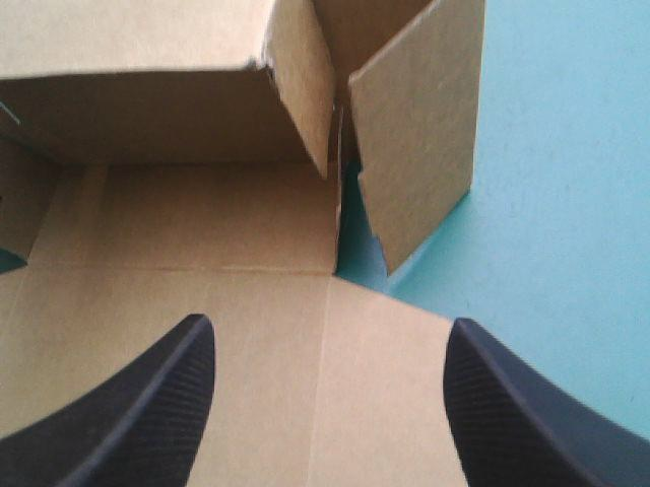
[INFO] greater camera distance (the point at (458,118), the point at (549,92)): point at (549,92)
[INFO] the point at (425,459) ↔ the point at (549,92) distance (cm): 29.2
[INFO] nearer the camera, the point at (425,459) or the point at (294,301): point at (425,459)
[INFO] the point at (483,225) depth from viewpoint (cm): 37.1
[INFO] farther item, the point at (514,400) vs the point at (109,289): point at (109,289)
